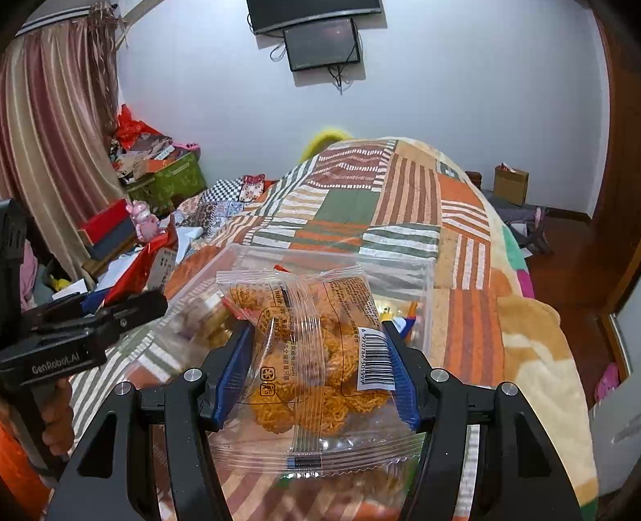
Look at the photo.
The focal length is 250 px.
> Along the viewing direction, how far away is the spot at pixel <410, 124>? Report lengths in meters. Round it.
1.3 meters
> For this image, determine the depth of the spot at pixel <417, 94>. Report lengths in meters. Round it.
1.1 meters
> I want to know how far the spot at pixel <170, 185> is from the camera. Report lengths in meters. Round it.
1.4 meters
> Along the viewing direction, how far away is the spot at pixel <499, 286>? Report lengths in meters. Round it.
0.3 meters
